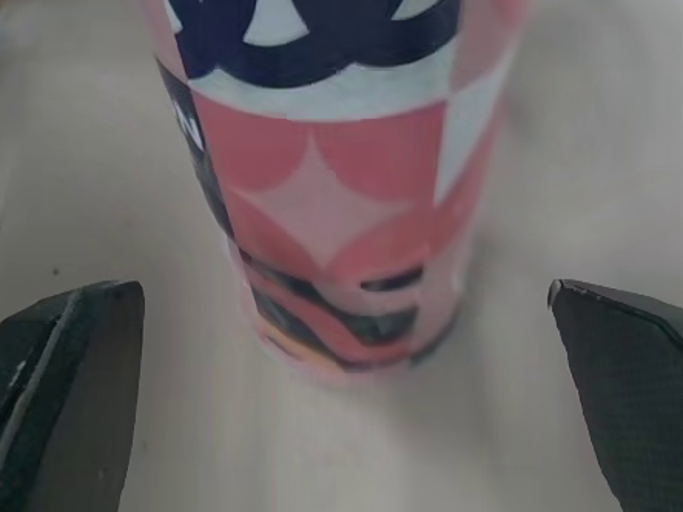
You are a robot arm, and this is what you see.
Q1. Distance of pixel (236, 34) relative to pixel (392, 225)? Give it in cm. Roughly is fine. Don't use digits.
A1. four centimetres

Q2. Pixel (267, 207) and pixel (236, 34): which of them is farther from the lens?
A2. pixel (267, 207)

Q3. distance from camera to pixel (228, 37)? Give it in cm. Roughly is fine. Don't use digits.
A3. eight centimetres

